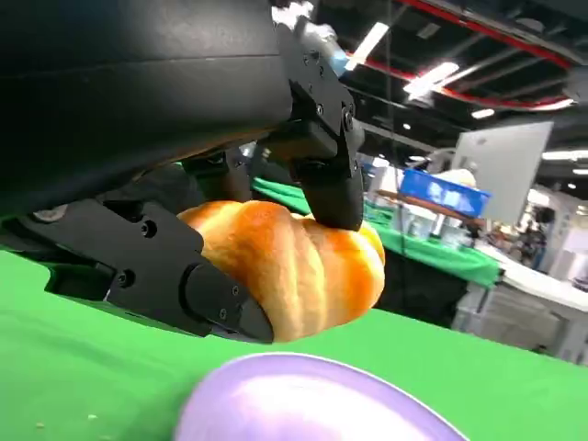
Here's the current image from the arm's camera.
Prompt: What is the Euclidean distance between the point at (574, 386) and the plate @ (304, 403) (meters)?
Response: About 0.438 meters.

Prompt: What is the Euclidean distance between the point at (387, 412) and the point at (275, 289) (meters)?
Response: About 0.199 meters.

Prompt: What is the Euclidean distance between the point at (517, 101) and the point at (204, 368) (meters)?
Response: About 6.259 meters.

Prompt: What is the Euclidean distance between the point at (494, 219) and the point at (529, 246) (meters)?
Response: About 4.541 meters.

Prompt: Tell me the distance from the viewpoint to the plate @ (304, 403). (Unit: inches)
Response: That's 10.2 inches.

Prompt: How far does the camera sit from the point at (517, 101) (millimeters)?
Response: The depth is 5259 millimeters.

